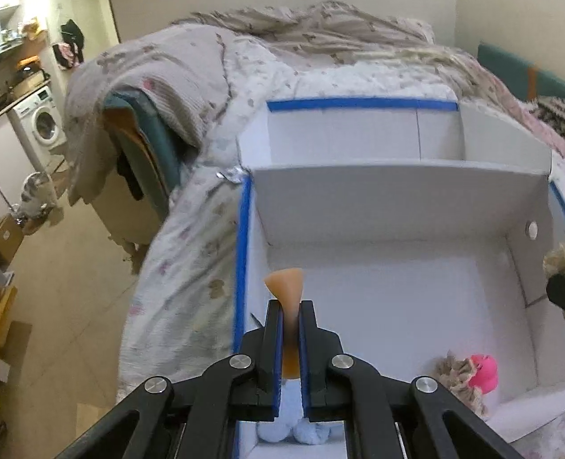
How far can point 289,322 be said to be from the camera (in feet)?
0.350

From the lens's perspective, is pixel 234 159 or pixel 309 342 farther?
pixel 234 159

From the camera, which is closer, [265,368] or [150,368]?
[265,368]

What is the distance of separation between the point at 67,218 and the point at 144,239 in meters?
0.908

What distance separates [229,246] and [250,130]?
0.549 feet

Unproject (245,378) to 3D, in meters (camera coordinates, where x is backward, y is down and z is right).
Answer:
(-0.071, 0.043, -0.011)

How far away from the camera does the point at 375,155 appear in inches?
16.18

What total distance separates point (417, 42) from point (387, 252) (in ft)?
4.077

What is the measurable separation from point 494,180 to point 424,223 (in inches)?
3.70

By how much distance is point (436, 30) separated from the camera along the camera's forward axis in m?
1.183

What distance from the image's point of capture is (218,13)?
107.0 cm

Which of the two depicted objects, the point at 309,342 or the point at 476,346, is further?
the point at 476,346

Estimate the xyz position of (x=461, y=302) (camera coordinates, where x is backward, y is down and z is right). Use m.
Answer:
(-0.251, 0.080, 0.199)

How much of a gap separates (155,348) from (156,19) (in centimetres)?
165.0

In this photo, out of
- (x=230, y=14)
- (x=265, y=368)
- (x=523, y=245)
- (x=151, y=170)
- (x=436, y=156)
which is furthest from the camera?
(x=230, y=14)

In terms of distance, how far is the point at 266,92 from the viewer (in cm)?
66.3

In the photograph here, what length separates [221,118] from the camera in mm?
543

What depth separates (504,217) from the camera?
25.5 centimetres

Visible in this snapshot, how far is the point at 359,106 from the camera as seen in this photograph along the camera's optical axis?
15.72 inches

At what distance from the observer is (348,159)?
0.416 m

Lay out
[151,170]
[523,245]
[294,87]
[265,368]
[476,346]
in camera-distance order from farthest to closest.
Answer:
1. [294,87]
2. [151,170]
3. [523,245]
4. [476,346]
5. [265,368]

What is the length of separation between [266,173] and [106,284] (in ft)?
3.422

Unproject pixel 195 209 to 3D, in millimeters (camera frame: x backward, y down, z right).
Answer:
(-410, -31, -134)
